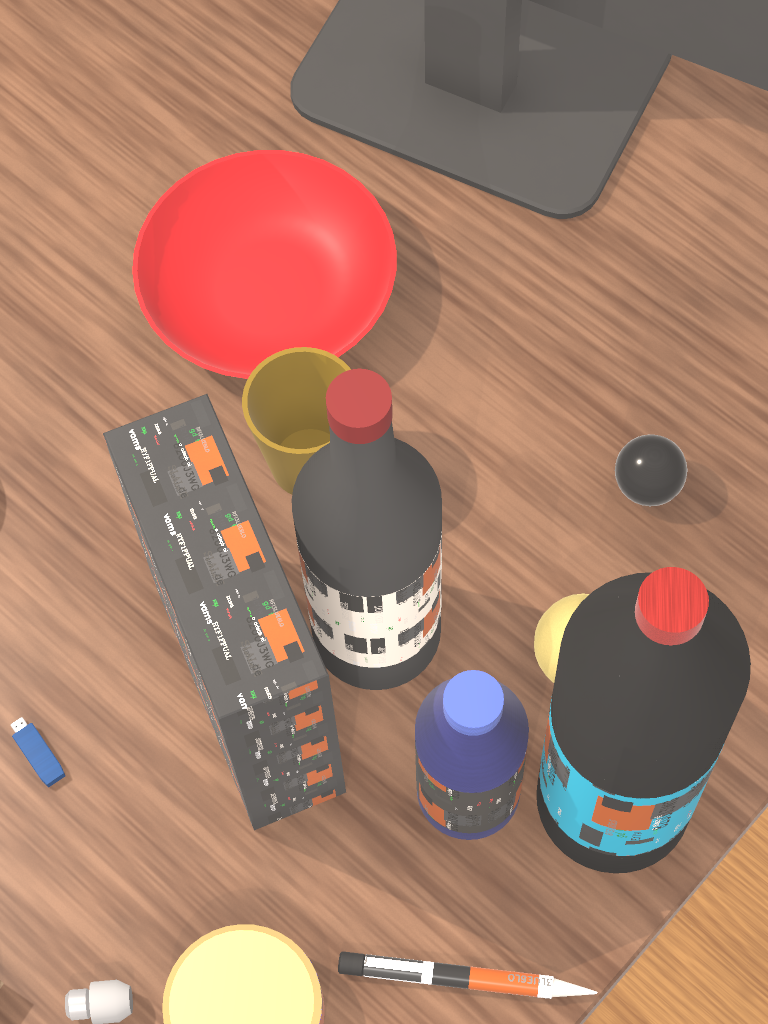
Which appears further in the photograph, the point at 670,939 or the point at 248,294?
the point at 670,939

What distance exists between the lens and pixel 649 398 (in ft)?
4.08

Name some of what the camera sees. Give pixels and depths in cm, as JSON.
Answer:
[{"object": "bowl", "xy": [263, 260], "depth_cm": 128.3}, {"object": "ball", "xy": [651, 470], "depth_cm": 117.8}]

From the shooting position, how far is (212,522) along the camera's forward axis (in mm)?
990

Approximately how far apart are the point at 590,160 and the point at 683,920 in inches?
38.48

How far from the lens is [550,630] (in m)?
1.13

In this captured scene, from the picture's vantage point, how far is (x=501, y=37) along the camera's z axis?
1.25 metres

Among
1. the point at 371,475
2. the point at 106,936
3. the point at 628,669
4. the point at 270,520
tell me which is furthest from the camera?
the point at 270,520

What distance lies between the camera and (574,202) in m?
1.29

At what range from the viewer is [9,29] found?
4.478 ft

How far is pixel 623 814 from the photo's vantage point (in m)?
1.01

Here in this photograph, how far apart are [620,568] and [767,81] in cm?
30.5

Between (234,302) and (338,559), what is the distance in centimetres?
32.3

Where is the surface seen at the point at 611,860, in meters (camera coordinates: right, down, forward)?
(0.124, 0.190, 1.099)

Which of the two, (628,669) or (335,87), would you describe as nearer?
(628,669)

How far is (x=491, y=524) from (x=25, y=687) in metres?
0.29

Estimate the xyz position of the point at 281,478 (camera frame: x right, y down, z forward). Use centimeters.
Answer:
(-6.1, -2.0, 119.7)

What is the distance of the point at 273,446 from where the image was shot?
3.741ft
